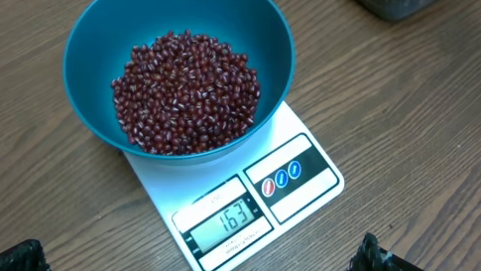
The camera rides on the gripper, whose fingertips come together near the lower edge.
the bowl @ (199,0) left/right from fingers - 0.004 m left
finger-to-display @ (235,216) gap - 0.179 m
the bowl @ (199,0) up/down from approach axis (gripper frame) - 0.062 m up
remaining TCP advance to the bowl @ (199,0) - 0.240 m
